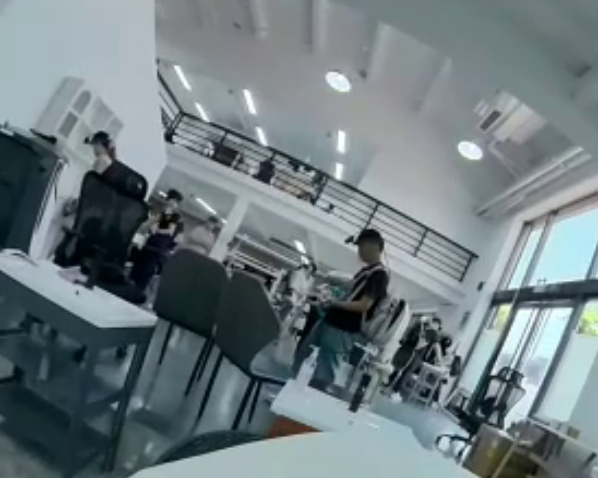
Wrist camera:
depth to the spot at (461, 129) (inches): 244.8
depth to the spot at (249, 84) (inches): 297.5
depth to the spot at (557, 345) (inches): 126.2
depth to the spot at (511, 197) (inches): 229.8
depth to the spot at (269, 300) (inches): 58.9
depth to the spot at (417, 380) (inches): 187.9
